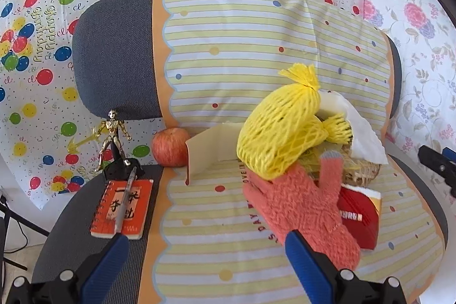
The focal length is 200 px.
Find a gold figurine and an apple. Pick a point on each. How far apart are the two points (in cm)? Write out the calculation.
Gold figurine: at (114, 135), depth: about 30.3 cm
Apple: at (171, 146), depth: about 31.5 cm
Gap across the image: about 10.3 cm
Depth gap = 31.5 - 30.3 = 1.2 cm
Straight-line distance = sqrt(gap across the image^2 + depth gap^2) = sqrt(10.3^2 + 1.2^2) = 10.4 cm
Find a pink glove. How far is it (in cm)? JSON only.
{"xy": [299, 208], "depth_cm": 19.0}
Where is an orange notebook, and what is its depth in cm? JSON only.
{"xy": [138, 212], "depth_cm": 25.6}
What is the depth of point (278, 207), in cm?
19.8
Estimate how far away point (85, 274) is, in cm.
6.6
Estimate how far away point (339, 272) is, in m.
0.064
